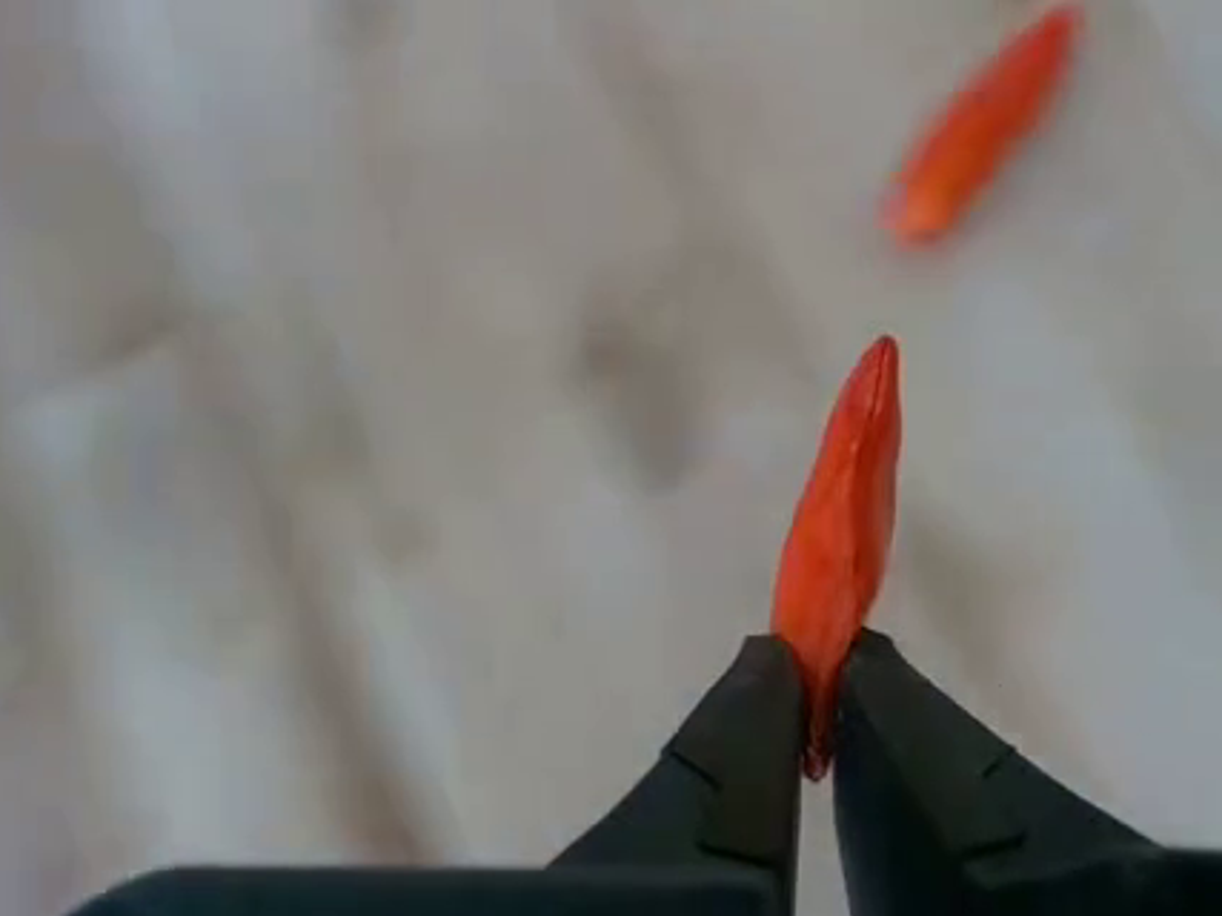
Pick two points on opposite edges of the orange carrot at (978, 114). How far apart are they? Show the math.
Actual size ≈ 1.4 cm
Edges: (957, 97), (1014, 145)
Apparent size = sqrt((1014 - 957)^2 + (145 - 97)^2) = 75 px
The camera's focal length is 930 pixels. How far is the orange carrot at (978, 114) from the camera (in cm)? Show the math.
Depth = focal length * actual size / apparent size = 930 * 1.4 / 75 = 17.4 cm
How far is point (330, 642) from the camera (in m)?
0.160
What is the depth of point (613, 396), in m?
0.165
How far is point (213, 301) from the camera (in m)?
0.176
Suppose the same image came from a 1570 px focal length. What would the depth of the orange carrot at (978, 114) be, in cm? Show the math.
Depth = focal length * actual size / apparent size = 1570 * 1.4 / 75 = 29.3 cm
